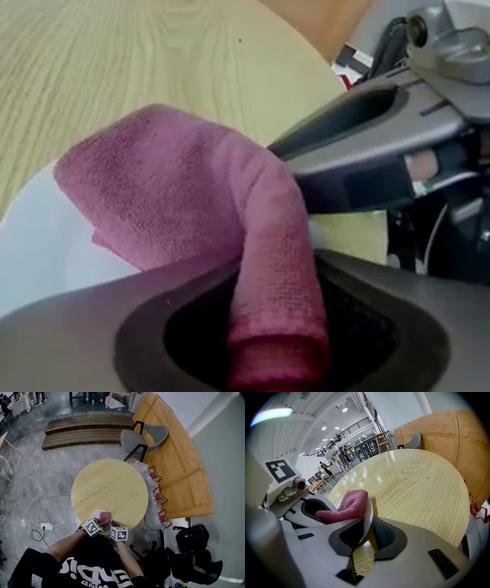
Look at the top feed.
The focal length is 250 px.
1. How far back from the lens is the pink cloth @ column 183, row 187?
12.2 cm.
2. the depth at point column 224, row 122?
17.8 cm.
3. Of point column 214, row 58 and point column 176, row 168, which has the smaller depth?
Point column 176, row 168.
